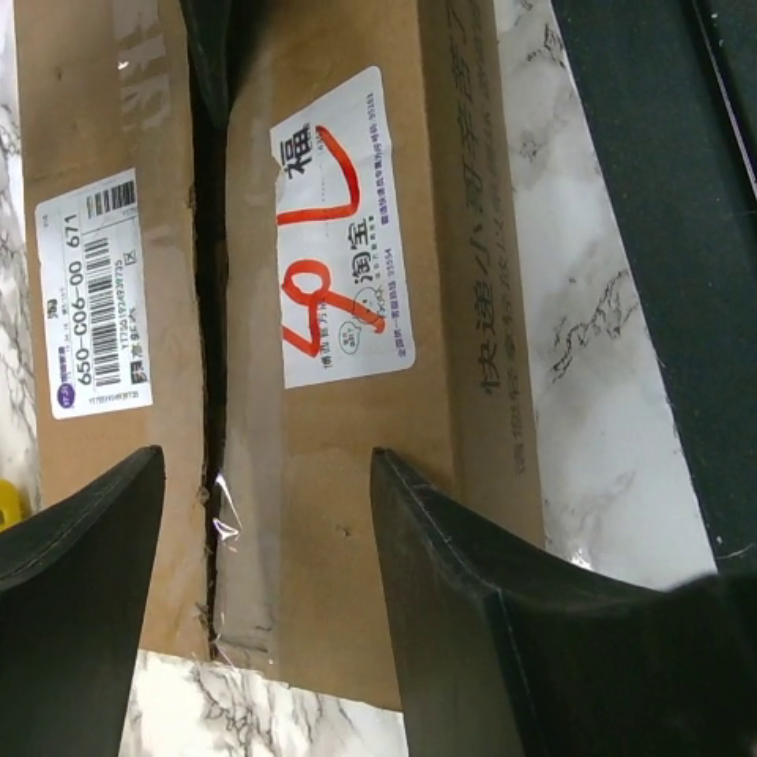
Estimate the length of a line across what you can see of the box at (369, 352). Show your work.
Real size ≈ 8.9 cm
Edges: (229, 349), (525, 356)
Size in pixels = √((525 − 229)² + (356 − 349)²) = 296 px
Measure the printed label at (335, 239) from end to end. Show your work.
Real size ≈ 7.4 cm
Edges: (319, 100), (351, 377)
Size in pixels = √((351 − 319)² + (377 − 100)²) = 279 px
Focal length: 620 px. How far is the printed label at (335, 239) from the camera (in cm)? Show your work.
Distance = focal length × real size ÷ size in pixels = 620 × 7.4 ÷ 279 = 16.4 cm
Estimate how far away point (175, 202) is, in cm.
18.2
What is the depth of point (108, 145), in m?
0.196
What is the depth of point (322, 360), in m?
0.160
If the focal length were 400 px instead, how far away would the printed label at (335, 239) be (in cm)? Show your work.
Distance = focal length × real size ÷ size in pixels = 400 × 7.4 ÷ 279 = 10.6 cm
